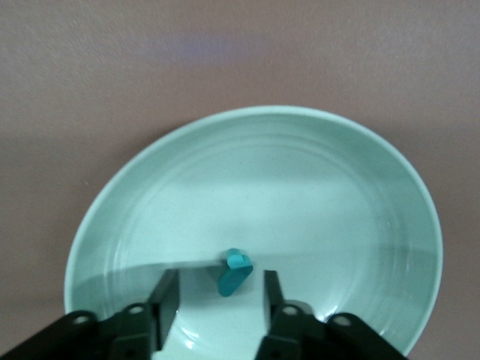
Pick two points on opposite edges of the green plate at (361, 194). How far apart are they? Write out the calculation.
Actual size ≈ 18.3 cm
Edge pixels: (76, 233), (441, 233)
Apparent size = 441 - 76 = 365 px
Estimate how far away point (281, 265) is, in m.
0.173
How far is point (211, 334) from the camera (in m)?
0.178
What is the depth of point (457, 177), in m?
0.179
